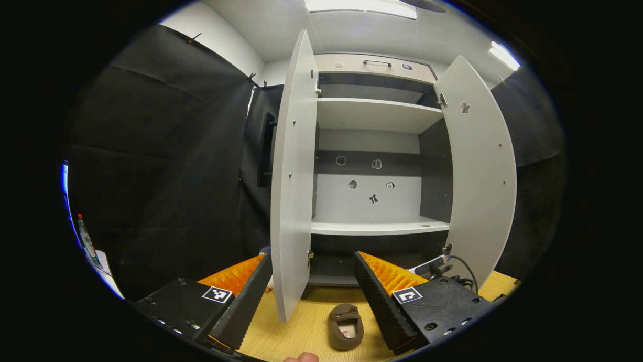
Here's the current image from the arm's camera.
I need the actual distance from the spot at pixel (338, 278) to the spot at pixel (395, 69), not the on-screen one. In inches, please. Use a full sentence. The Euclidean distance from the spot at pixel (338, 278) to the spot at pixel (395, 69) measures 36.3 inches.
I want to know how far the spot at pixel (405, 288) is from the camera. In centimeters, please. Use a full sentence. The spot at pixel (405, 288) appears at a camera distance of 6.8 centimeters.
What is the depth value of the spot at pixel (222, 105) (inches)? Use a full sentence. The depth of the spot at pixel (222, 105) is 28.5 inches.
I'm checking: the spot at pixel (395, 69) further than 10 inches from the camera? yes
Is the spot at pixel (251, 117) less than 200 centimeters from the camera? yes
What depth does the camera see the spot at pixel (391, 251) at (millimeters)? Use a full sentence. The distance between the lens and the spot at pixel (391, 251) is 628 millimeters.
